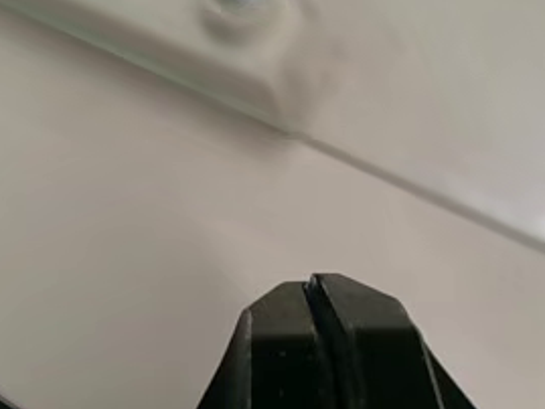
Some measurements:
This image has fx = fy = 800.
Out of pixel (x=434, y=96) and pixel (x=396, y=341), which is closer in?
A) pixel (x=434, y=96)
B) pixel (x=396, y=341)

B

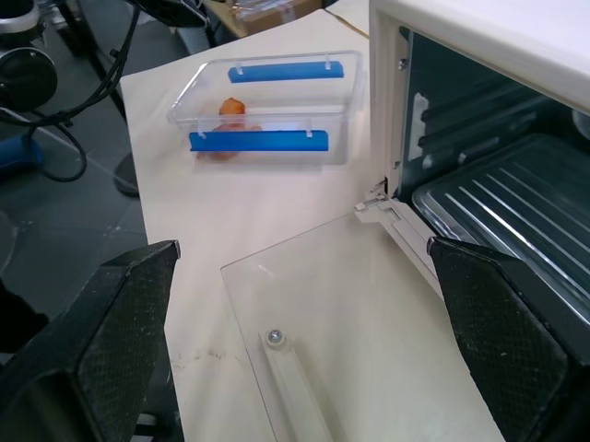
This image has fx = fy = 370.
Out of pixel (x=186, y=298) and pixel (x=441, y=92), which is closer in?
A) pixel (x=186, y=298)
B) pixel (x=441, y=92)

B

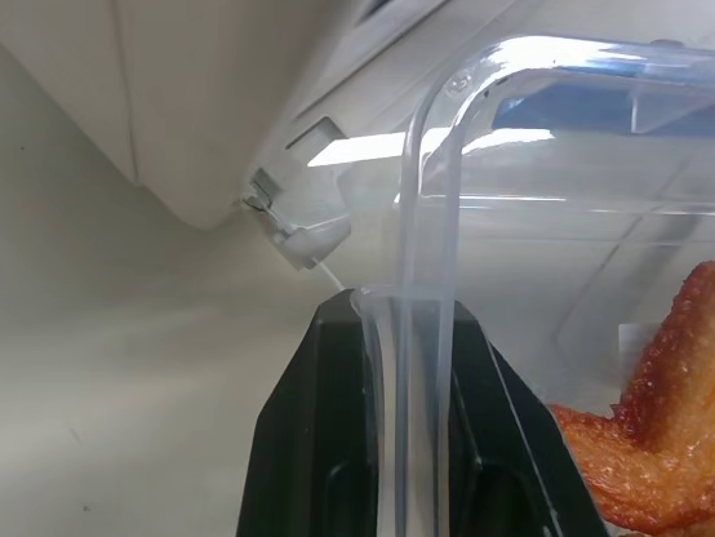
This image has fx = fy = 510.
Out of pixel (x=634, y=29) and pixel (x=684, y=416), which is closer in?
A) pixel (x=634, y=29)
B) pixel (x=684, y=416)

B

